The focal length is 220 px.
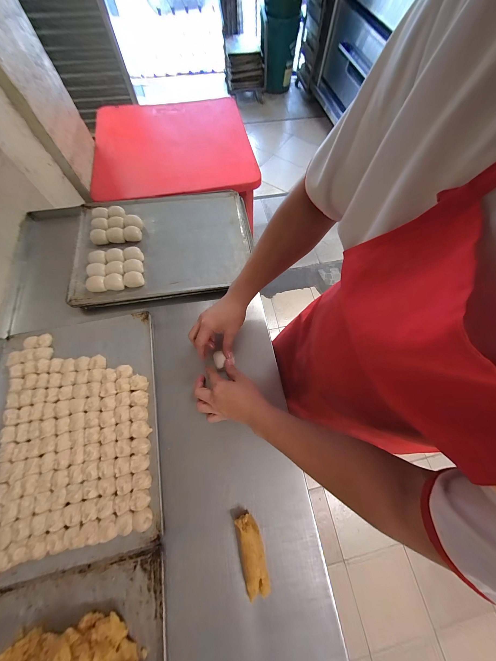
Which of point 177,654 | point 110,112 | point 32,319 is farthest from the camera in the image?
point 110,112

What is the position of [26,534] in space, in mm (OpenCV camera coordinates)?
(-373, 343, 369)

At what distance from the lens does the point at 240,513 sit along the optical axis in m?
0.402

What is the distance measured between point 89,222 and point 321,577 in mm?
953

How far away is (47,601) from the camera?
1.181 ft

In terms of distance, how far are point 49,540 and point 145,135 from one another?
161.1 cm

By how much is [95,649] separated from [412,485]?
19.51 inches

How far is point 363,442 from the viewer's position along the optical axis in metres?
0.311

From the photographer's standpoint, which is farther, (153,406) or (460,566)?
(153,406)

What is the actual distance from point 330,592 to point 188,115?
6.292ft

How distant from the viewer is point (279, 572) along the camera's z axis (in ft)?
1.234

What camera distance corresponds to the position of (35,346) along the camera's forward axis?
1.626 feet

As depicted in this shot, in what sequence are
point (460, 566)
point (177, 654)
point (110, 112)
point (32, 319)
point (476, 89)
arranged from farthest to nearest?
point (110, 112) → point (32, 319) → point (177, 654) → point (460, 566) → point (476, 89)

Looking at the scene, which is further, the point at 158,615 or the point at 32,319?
the point at 32,319

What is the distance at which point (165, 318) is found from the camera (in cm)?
54.0

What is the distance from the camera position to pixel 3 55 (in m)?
0.652

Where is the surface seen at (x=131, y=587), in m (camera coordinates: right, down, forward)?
(-0.193, 0.425, 0.364)

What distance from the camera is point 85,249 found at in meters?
0.576

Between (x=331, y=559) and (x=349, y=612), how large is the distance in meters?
0.240

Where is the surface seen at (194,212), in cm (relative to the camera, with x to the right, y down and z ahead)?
(-15.7, -35.4, 64.7)

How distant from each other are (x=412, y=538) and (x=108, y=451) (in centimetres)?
47.7

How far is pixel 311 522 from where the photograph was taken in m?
0.406

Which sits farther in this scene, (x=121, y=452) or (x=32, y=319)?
(x=32, y=319)
